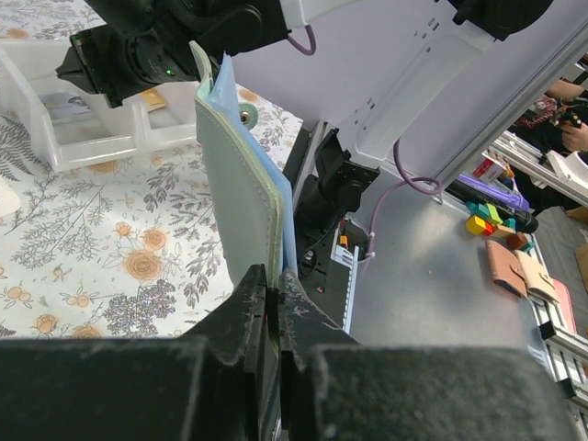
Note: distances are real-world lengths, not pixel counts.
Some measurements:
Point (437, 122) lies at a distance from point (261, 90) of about 37 cm.
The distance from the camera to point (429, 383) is 3 cm.
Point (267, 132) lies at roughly 74 cm from the camera.
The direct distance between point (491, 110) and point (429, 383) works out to 87 cm.
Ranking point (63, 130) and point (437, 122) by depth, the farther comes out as point (437, 122).
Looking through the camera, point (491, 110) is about 78 cm away.
